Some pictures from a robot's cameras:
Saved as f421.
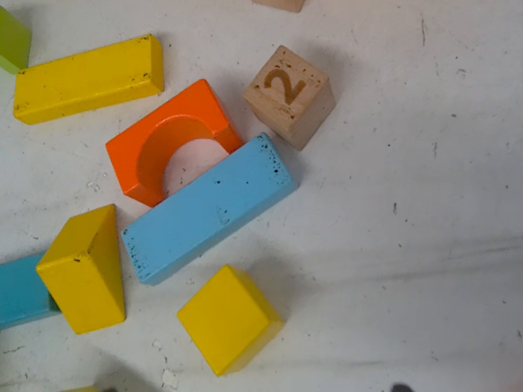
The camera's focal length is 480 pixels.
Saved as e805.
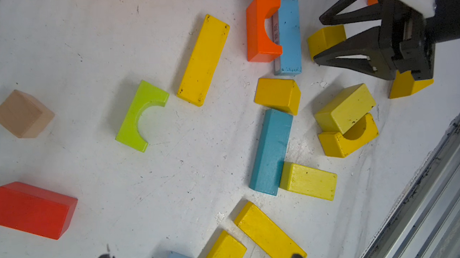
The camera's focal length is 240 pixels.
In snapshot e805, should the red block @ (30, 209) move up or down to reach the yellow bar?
Up
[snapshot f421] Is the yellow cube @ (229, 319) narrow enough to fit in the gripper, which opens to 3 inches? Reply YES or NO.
YES
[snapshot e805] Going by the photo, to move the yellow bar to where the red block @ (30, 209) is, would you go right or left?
Left
